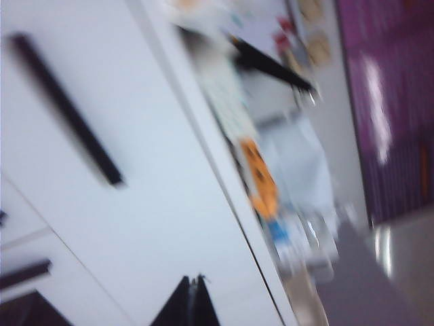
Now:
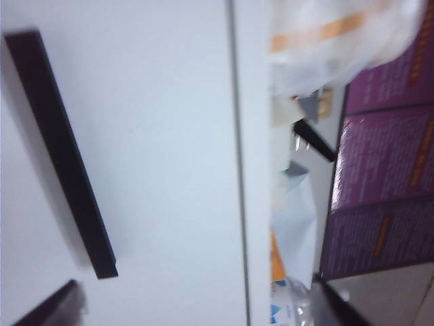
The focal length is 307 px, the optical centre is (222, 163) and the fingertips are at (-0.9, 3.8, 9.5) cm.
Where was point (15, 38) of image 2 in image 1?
[17, 39]
